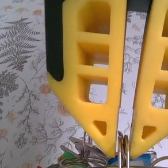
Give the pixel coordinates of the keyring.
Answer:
[123, 156]

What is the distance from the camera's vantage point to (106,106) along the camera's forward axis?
80 millimetres

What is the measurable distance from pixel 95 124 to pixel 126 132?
237 millimetres

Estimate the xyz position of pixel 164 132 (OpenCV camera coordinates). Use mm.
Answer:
(29, 18, 77)

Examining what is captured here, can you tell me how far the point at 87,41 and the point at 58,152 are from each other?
0.840 ft

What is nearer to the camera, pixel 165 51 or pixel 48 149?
pixel 165 51

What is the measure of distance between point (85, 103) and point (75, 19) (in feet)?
0.095

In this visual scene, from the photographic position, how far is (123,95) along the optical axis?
34.8 cm

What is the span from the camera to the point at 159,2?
6.9 centimetres

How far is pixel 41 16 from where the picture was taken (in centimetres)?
51.2

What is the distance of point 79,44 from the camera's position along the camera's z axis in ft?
0.260

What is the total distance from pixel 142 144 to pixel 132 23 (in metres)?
0.407

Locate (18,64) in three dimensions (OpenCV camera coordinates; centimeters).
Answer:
(-11.7, -3.5, 42.9)

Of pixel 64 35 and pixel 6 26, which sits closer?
pixel 64 35

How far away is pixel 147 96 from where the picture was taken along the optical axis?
0.075 metres

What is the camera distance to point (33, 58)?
432mm

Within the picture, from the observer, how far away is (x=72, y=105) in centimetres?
8.2

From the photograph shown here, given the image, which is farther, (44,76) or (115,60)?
(44,76)
